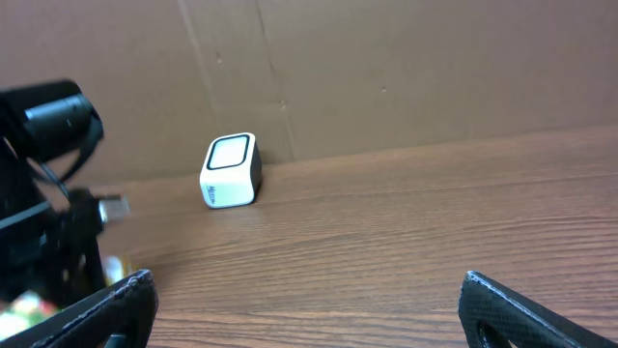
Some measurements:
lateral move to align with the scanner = 12.9 cm left
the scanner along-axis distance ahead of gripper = 40.1 cm
